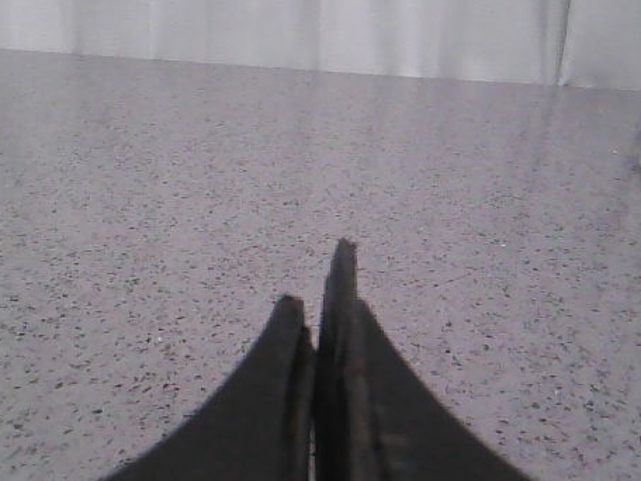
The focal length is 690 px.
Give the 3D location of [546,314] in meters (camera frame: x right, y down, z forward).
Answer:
(0.100, 0.033, 0.309)

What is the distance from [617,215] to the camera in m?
0.413

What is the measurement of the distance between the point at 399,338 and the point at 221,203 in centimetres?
16.0

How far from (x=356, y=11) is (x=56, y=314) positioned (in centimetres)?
51.6

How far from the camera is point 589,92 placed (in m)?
0.710

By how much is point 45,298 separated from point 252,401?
24.1 centimetres

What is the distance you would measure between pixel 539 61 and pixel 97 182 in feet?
1.645

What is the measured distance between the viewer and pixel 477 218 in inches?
15.71

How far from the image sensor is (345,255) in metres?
0.133

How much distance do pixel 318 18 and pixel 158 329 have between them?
50.9cm

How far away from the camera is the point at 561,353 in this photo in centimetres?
28.2

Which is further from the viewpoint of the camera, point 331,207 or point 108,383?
point 331,207

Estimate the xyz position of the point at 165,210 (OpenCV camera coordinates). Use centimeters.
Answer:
(-8.7, -1.7, 38.8)

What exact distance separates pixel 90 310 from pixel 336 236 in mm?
133

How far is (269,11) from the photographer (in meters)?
0.709

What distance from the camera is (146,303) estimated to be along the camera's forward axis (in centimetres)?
30.1

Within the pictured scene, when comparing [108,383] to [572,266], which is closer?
[108,383]

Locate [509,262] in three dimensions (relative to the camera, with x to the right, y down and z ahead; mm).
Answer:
(96, 11, 352)

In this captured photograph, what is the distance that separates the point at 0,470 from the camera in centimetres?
21.5

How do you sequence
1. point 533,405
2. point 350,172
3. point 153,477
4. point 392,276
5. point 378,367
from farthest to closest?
point 350,172 → point 392,276 → point 533,405 → point 378,367 → point 153,477

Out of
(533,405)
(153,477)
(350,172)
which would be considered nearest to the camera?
(153,477)

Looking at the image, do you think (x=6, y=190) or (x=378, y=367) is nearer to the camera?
(x=378, y=367)

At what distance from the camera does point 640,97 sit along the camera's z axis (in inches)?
27.63
